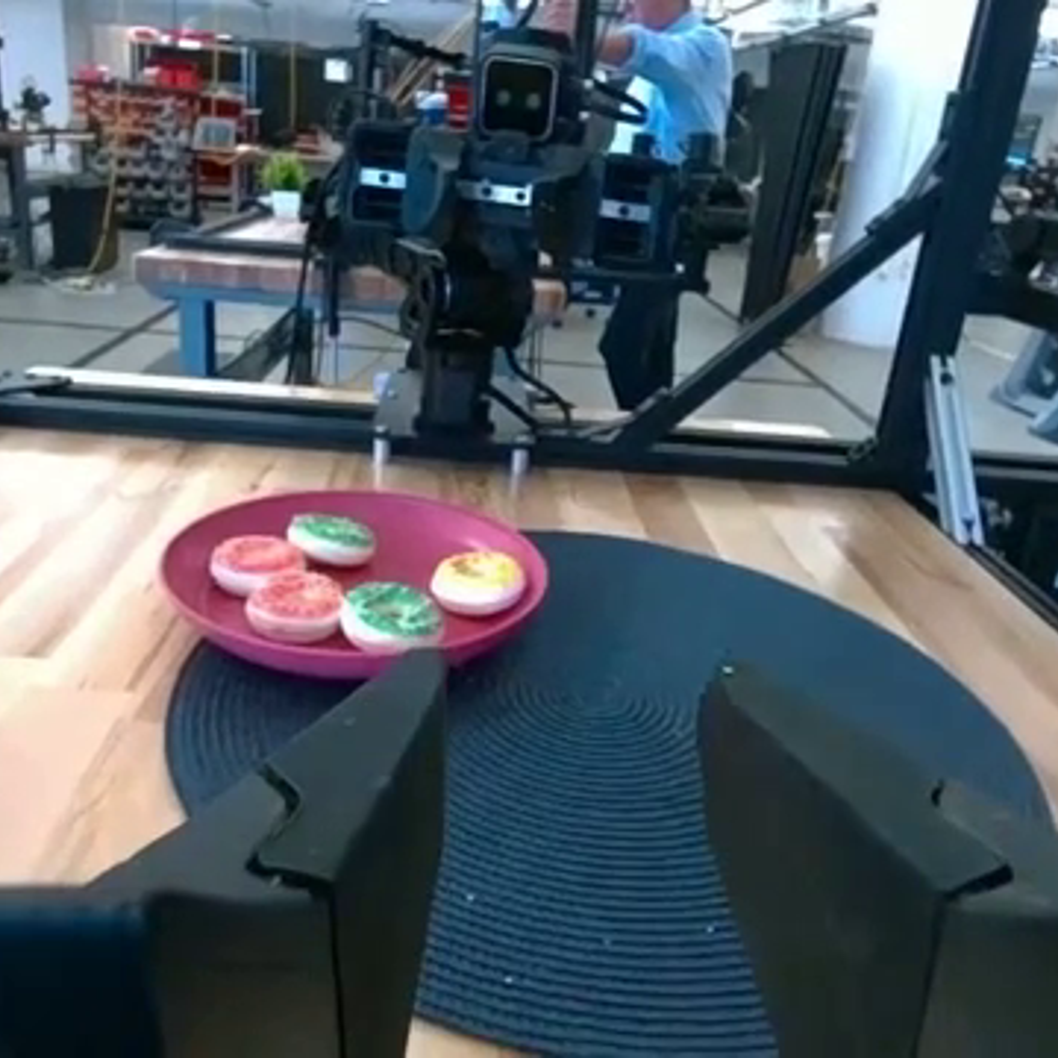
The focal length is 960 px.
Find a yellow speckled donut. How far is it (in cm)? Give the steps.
Position in the image: (480, 583)
Endpoints: (430, 583), (524, 583)
Span in the image = 524 - 430 = 94 px
True span ≈ 5.0 cm
Distance = focal length × true span / span in the image = 960 × 5.0 / 94 = 51.1 cm
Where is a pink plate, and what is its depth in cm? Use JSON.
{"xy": [421, 527], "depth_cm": 59.0}
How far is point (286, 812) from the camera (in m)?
0.07
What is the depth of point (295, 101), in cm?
415.7
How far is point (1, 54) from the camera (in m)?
4.32
